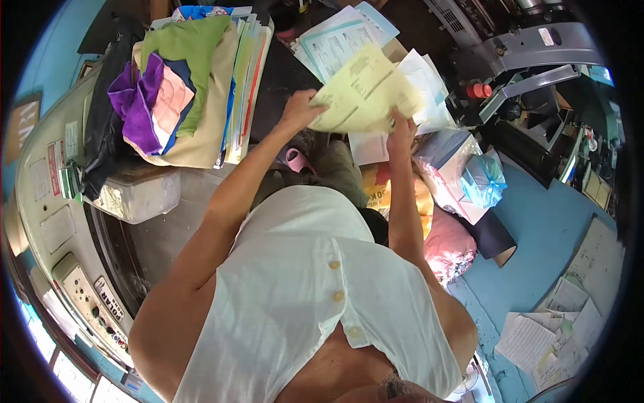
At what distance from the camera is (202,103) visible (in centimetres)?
26.6

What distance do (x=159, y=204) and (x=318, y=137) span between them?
110.7 centimetres

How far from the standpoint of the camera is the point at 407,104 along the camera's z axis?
1.460 feet

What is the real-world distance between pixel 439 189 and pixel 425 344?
34.92 inches

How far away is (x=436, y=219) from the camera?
3.474ft

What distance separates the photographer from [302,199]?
400mm

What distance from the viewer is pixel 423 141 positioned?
0.822 m

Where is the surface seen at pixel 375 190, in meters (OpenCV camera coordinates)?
(0.239, -0.018, 0.795)

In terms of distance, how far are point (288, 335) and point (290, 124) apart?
36.1cm

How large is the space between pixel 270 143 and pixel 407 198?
12.99 inches

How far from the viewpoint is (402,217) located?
0.450 m

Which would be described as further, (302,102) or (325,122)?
(325,122)

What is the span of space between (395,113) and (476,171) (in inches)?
14.21

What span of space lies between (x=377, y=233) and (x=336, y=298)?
318mm

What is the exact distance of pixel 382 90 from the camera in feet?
1.473

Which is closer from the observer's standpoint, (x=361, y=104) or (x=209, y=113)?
(x=209, y=113)

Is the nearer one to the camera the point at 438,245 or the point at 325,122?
the point at 325,122

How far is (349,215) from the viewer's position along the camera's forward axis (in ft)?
1.329

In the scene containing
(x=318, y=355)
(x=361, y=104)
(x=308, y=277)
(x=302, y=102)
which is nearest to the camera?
(x=318, y=355)

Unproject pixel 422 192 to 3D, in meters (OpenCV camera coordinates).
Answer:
(0.491, -0.013, 0.848)

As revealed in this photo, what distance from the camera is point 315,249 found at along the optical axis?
0.811ft

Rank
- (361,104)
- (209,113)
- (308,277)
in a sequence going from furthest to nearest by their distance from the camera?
(361,104), (209,113), (308,277)

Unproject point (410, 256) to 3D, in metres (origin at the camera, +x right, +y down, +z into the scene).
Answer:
(0.208, 0.133, 0.401)
